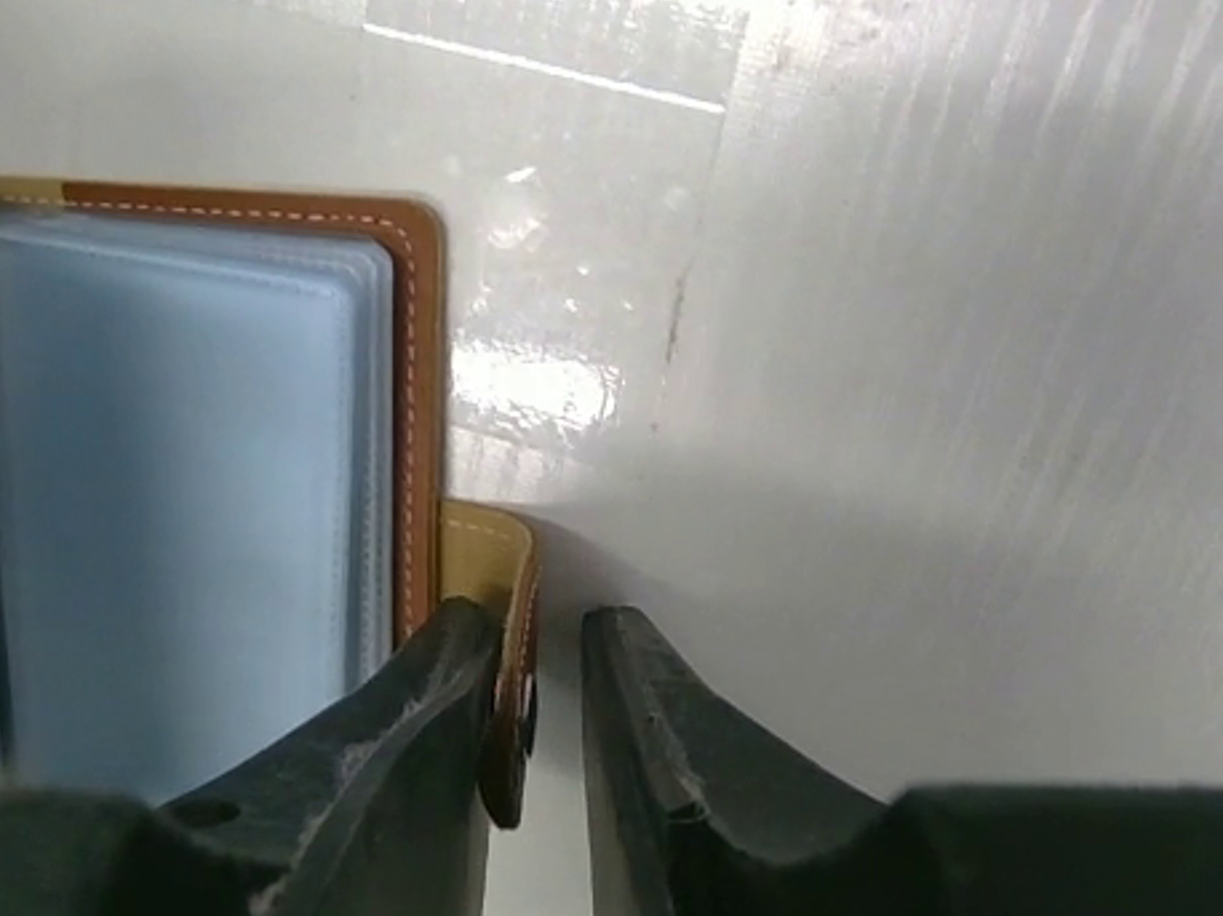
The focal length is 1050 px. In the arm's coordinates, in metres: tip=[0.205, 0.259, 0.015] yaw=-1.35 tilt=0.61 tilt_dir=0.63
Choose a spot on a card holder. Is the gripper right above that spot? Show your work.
Card holder: pixel (110, 423)
Spot straight below the gripper: (559, 607)
Error right in the picture ~ -0.061 m
Error up in the picture ~ 0.028 m
Picture right, in the arm's axes = (cos(yaw), sin(yaw)) = (cos(-1.35), sin(-1.35)) = (0.219, -0.976)
Picture up, in the arm's axes = (-sin(yaw), cos(yaw)) = (0.976, 0.219)
Move = error right * picture right + error up * picture up = -0.061 * (0.219, -0.976) + 0.028 * (0.976, 0.219) = (0.014, 0.066) m
Goal = tip + move = (0.205, 0.259) + (0.014, 0.066) = (0.219, 0.325) m
Distance to move = sqrt(0.014**2 + 0.066**2) = 0.067 m
Lined up (within 0.02 m)? 0.067 >= 0.02, so no
